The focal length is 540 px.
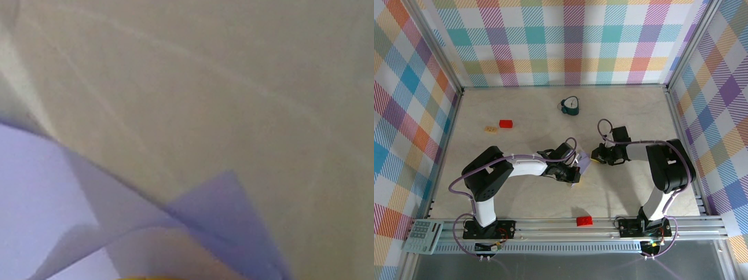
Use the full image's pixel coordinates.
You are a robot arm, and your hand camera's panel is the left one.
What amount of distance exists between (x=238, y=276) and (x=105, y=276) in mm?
31

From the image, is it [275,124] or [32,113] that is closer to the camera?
[275,124]

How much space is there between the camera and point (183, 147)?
8.0cm

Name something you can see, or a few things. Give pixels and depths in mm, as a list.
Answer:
- creased paper [37,199]: 110 mm

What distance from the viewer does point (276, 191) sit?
71mm

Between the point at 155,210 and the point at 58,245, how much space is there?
31 mm

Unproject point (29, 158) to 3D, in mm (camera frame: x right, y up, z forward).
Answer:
(-32, -4, 109)

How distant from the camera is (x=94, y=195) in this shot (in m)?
0.097

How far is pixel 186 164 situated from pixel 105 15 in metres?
0.026

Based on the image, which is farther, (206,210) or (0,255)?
(0,255)

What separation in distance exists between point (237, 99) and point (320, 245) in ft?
0.068

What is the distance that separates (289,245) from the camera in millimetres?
72

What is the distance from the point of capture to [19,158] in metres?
0.112

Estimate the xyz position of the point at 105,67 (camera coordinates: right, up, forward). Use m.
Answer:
(-0.013, 0.012, 0.086)

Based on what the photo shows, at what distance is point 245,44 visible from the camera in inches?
2.63

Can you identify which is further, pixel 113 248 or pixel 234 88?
pixel 113 248

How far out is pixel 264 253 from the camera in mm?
76

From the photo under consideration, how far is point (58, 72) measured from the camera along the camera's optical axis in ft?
0.310
